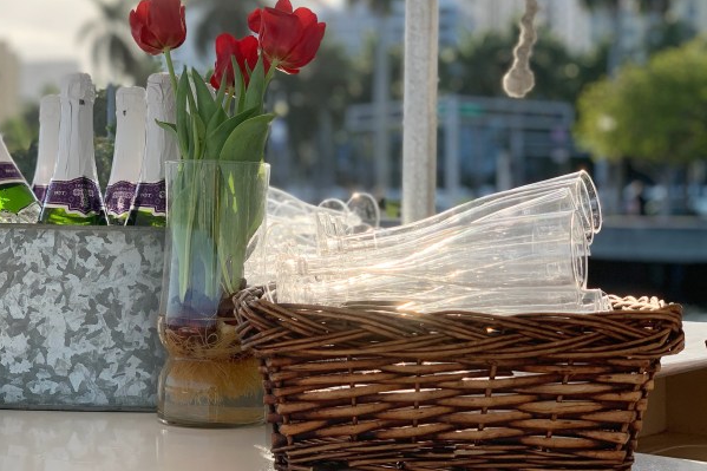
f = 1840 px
Q: Along the viewing direction, how far away is the green champagne bottle at pixel (74, 161)?
A: 0.99 m
B: 1.91 m
A: B
Q: Need to know how long the glass vase is before moving on.
A: 0.25 m
B: 1.06 m
C: 0.52 m
A: A
Q: Give an estimate of the overall length of the woven basket rim.
A: 0.20 m
B: 0.39 m
C: 0.10 m
D: 0.77 m
A: B
